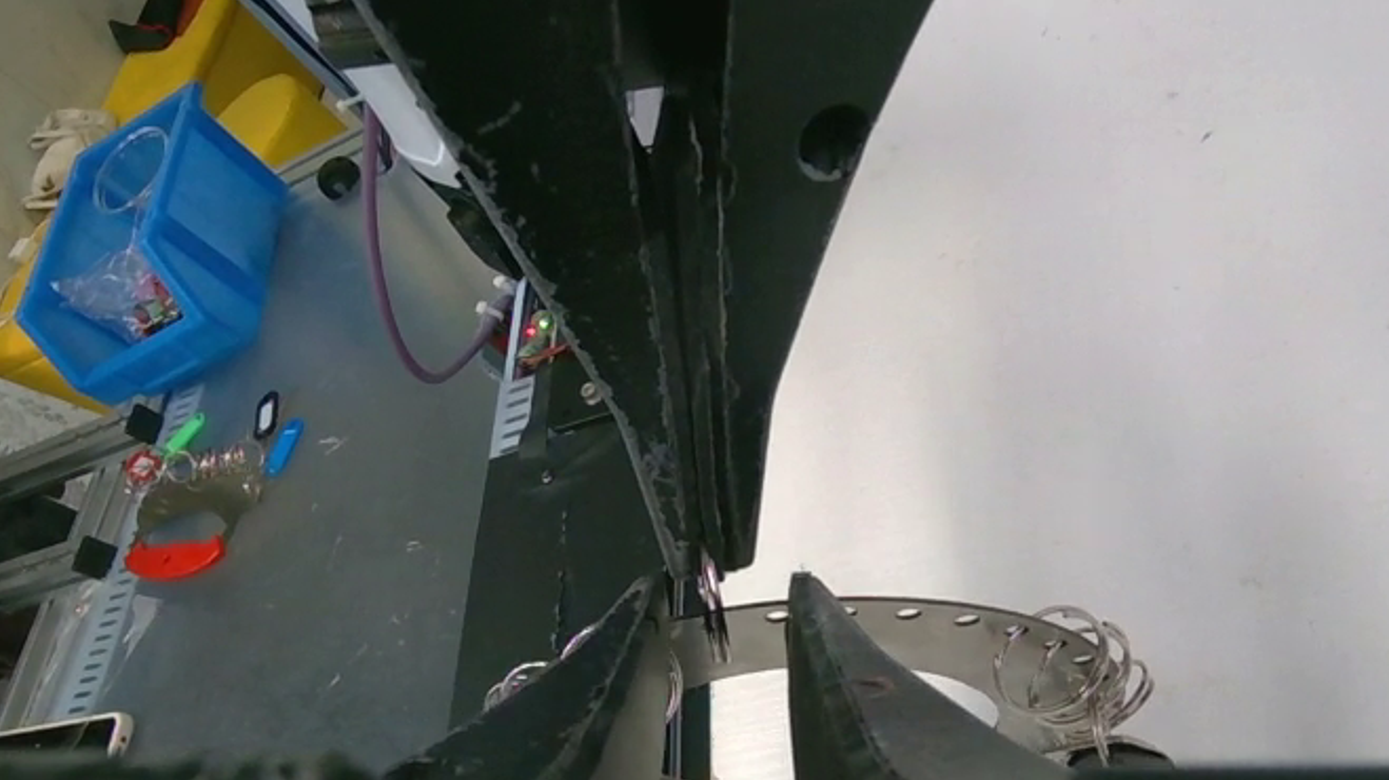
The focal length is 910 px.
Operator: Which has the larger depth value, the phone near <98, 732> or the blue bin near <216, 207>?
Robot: blue bin
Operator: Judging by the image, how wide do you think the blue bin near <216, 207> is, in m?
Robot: 0.245
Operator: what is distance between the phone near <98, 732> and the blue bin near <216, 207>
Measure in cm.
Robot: 43.4
